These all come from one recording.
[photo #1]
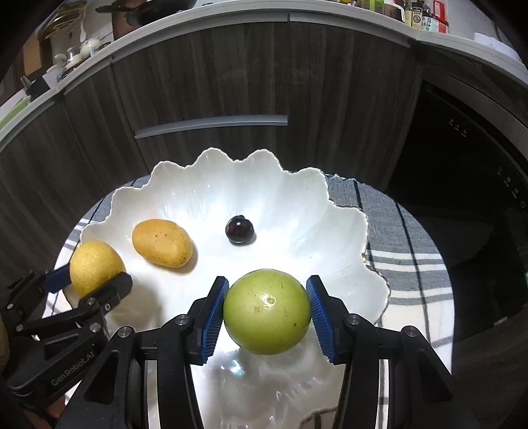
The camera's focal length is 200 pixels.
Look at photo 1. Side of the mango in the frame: left.
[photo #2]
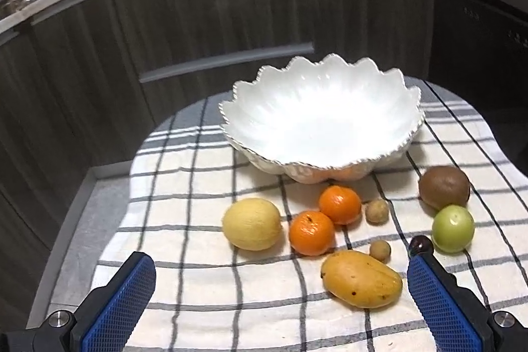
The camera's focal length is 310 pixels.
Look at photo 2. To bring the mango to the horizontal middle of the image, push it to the left.
